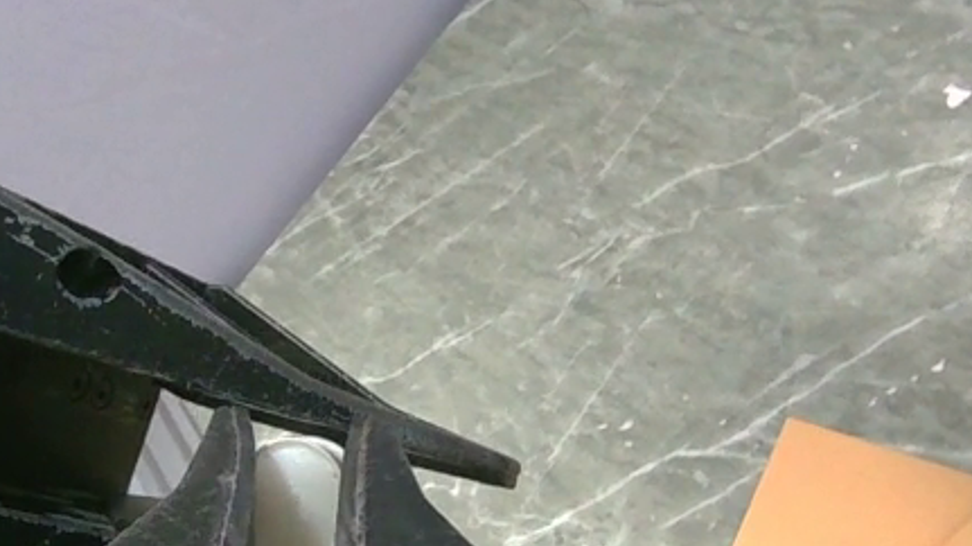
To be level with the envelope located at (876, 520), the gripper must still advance 12.0 centimeters.
